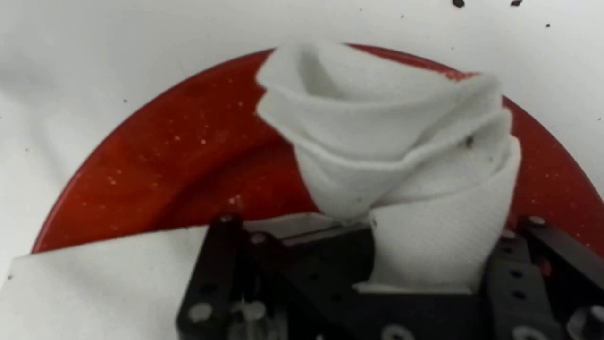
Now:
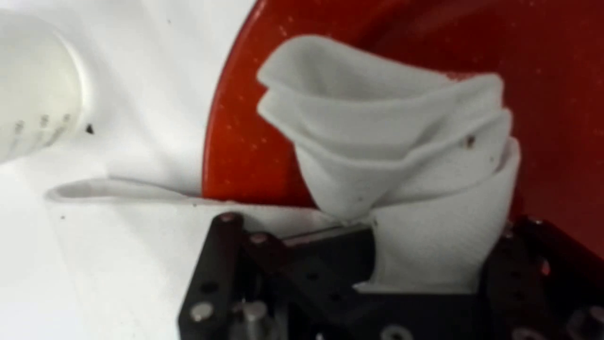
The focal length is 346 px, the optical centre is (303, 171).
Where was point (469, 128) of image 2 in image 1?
moved
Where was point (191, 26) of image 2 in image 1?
[43, 156]
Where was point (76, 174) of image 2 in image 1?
out of view
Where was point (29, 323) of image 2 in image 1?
out of view
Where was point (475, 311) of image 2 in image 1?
on the gripper
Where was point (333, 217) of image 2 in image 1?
moved
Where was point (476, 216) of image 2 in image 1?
moved
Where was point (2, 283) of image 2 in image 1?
out of view
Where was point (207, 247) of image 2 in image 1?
on the gripper
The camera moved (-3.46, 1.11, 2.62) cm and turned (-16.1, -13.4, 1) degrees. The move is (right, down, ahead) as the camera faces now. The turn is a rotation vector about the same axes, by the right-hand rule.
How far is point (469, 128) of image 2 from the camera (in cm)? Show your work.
In image 1: it moved, so can't triangulate
Estimated depth ~ 11.5 cm
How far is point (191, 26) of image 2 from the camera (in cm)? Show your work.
In image 1: (43, 156)
Lens distortion: small
Without the rotation = (43, 156) rotated by (16.1, 13.4, -1) degrees = (143, 67)
Parallax in x = 143 - 191 = -48 px
Pixels from centre = 143 - 303 = -160 px
Depth = (focal length * move right - pixels from centre * move ahead) / parallax = (346 * (-3.46) - (-160) * 2.62) / (-48) = (-1197.16 - (-419.2)) / (-48) = -777.96 / (-48) = 16.2 cm
